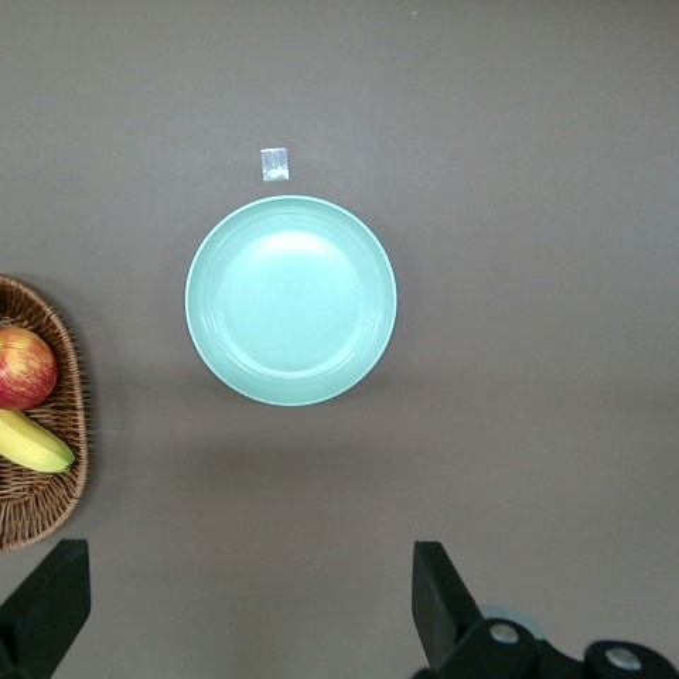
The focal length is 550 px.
Prompt: Should the hand be moved left or right to match up with the pale mint-green plate at (x=290, y=286)?
Response: right

Prompt: From fingertips to the small pale scrap at (x=275, y=163), what's the distance? Answer in cm. A rough figure will do.
Response: 42

Prompt: how much further forward from the fingertips to the pale mint-green plate at (x=290, y=286)
Answer in cm. A rough figure will do.
Response: 37

